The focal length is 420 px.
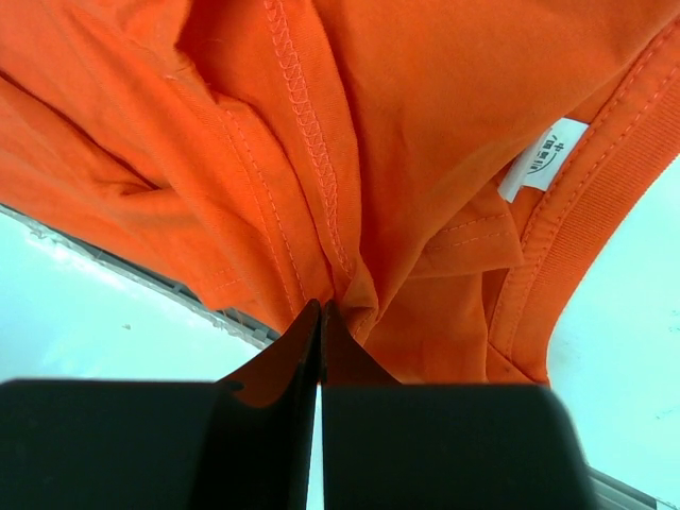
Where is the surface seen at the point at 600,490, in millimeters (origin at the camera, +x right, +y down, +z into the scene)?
(148, 130, 234)

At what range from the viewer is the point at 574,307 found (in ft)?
0.559

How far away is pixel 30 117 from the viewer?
0.586 feet

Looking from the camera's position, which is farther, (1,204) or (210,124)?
(1,204)

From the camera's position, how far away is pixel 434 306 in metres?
0.166

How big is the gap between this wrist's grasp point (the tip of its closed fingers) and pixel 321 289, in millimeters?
10

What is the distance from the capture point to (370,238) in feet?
0.503

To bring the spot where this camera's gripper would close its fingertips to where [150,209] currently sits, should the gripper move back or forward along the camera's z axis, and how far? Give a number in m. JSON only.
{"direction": "forward", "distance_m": 0.025}

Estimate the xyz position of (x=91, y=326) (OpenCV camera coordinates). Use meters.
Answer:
(-0.169, 0.044, 0.281)

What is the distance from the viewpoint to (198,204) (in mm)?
154

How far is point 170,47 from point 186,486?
5.20 inches

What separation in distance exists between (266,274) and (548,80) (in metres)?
0.113

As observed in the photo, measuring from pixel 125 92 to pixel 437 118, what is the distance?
0.112 m

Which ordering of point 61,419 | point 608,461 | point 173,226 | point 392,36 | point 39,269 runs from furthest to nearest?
point 39,269 → point 608,461 → point 173,226 → point 392,36 → point 61,419

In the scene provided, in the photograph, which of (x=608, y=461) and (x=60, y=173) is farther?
(x=608, y=461)

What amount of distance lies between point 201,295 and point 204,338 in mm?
70

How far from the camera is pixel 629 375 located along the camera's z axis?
0.598 feet

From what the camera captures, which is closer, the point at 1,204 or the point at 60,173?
the point at 60,173

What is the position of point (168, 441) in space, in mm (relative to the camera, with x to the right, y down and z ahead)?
(-13, 13, 30)

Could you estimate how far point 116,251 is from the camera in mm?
212

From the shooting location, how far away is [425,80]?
0.398 ft

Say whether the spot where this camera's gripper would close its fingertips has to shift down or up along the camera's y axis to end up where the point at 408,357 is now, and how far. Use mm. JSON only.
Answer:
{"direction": "down", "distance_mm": 26}

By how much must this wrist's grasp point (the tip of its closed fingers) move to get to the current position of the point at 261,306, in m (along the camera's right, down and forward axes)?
(-0.026, 0.002, 0.020)

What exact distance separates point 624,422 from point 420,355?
11.1 centimetres

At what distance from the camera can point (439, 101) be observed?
0.123m

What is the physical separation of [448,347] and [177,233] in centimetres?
12.5

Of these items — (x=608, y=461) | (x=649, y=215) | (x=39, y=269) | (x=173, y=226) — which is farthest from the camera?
(x=39, y=269)
